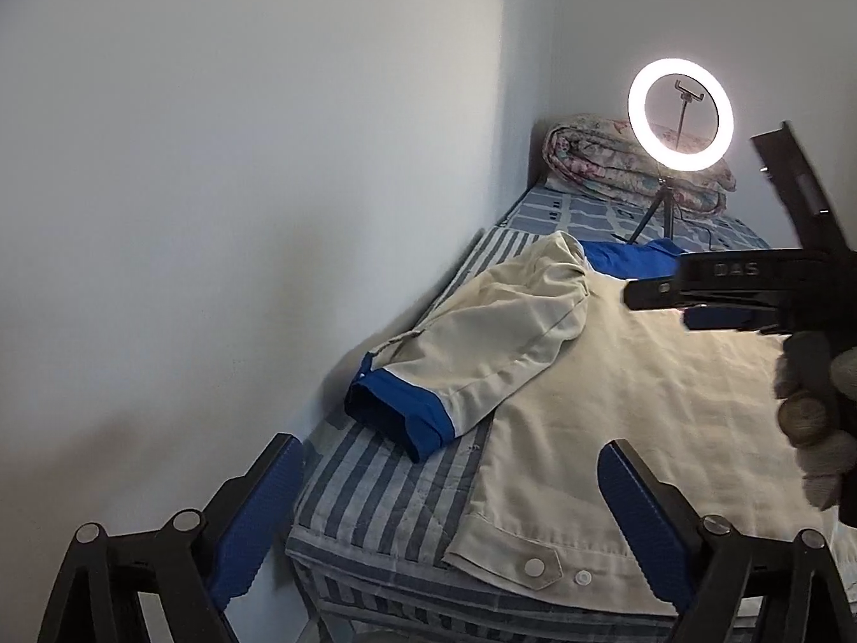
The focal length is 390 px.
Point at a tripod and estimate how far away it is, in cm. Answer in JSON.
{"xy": [663, 199], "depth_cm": 79.1}
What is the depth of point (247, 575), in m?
0.071
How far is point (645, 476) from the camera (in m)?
0.089
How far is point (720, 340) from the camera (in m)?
0.487
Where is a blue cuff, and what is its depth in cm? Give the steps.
Pixel: (405, 412)
Edges: (354, 378), (446, 444)
Size in the image = √((446 − 354)² + (444 − 378)²) = 113 px
Actual size ≈ 10.4 cm
Distance = focal length × actual size / size in the image = 390 × 10.4 / 113 = 35.9 cm
